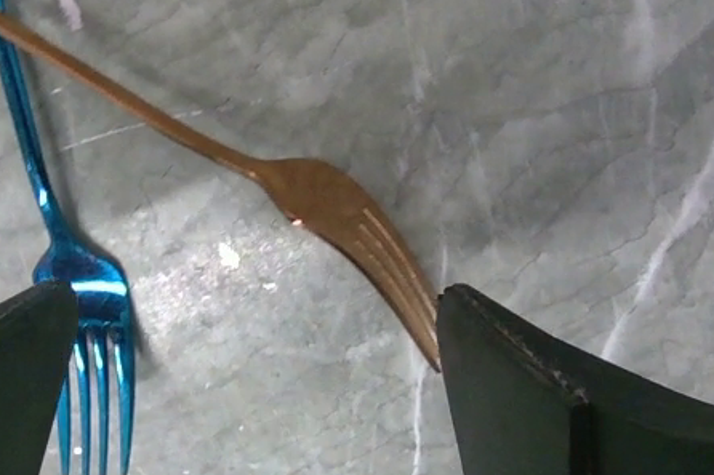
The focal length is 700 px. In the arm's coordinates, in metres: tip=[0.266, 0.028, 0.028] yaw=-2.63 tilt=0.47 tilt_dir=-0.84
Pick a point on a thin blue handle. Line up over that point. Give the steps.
Thin blue handle: pixel (23, 122)
Spot straight below the gripper: (269, 251)
Error right in the image ≈ -0.055 m
Error up in the image ≈ 0.032 m
Image right, in the arm's axes = (cos(yaw), sin(yaw)) = (cos(-2.63), sin(-2.63)) = (-0.872, -0.490)
Image up, in the arm's axes = (-sin(yaw), cos(yaw)) = (0.490, -0.872)
Move = error right × image right + error up × image up = -0.055 × (-0.872, -0.490) + 0.032 × (0.490, -0.872) = (0.064, -0.001) m
Target = tip + move = (0.266, 0.028) + (0.064, -0.001) = (0.330, 0.027) m
Distance to move = √(0.064² + (-0.001)²) = 0.064 m
Lined up already (within 0.02 m)? 0.064 ≥ 0.02, so no
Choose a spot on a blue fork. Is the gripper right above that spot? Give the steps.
Blue fork: pixel (69, 263)
Spot straight below the gripper: (269, 251)
Error right in the image ≈ -0.049 m
Error up in the image ≈ -0.004 m
Image right, in the arm's axes = (cos(yaw), sin(yaw)) = (cos(-2.63), sin(-2.63)) = (-0.872, -0.490)
Image up, in the arm's axes = (-sin(yaw), cos(yaw)) = (0.490, -0.872)
Move = error right × image right + error up × image up = -0.049 × (-0.872, -0.490) + (-0.004) × (0.490, -0.872) = (0.041, 0.027) m
Target = tip + move = (0.266, 0.028) + (0.041, 0.027) = (0.307, 0.055) m
Distance to move = √(0.041² + 0.027²) = 0.049 m
Lined up (within 0.02 m)? 0.049 ≥ 0.02, so no
